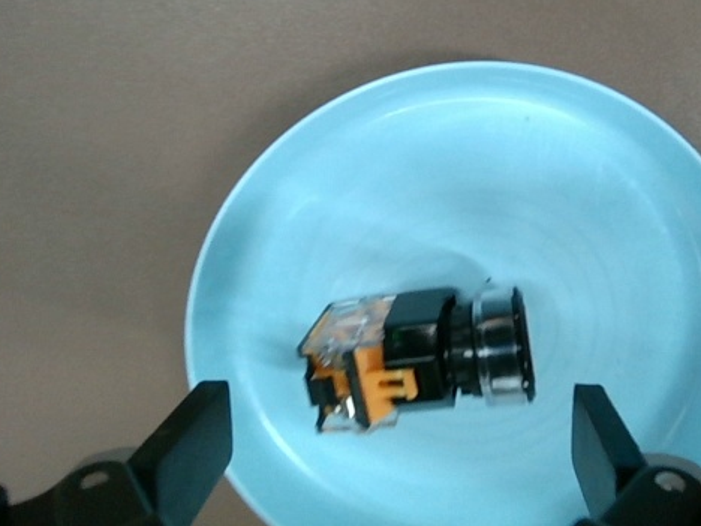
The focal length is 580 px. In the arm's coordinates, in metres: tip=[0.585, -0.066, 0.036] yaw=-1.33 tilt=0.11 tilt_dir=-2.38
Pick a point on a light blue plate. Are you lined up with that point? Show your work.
Light blue plate: pixel (457, 174)
Where the gripper would land: (401, 405)
Gap right in the image ≈ 0.021 m
Gap up in the image ≈ 0.064 m
Image right, in the arm's axes = (cos(yaw), sin(yaw)) = (cos(-1.33), sin(-1.33)) = (0.238, -0.971)
Image up, in the arm's axes = (-sin(yaw), cos(yaw)) = (0.971, 0.238)
Move = gap right * image right + gap up * image up = 0.021 * (0.238, -0.971) + 0.064 * (0.971, 0.238) = (0.067, -0.005) m
Goal = tip + move = (0.585, -0.066) + (0.067, -0.005) = (0.652, -0.071) m
Length of the move = sqrt(0.067^2 + (-0.005)^2) = 0.067 m
Lined up (within 0.02 m)? 0.067 >= 0.02, so no
